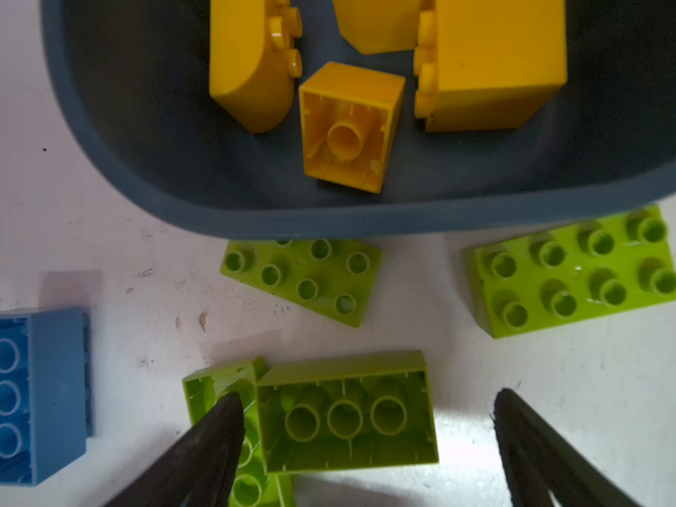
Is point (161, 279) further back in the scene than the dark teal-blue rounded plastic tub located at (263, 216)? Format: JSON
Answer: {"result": true}
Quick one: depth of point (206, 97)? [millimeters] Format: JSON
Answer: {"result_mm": 111}
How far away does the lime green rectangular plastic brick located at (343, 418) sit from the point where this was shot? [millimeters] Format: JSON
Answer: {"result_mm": 106}
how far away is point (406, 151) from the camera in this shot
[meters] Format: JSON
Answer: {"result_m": 0.117}
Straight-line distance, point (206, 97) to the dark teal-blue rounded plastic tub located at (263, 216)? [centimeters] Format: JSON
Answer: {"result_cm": 7.7}
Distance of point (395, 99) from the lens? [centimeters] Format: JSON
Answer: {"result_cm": 9.2}
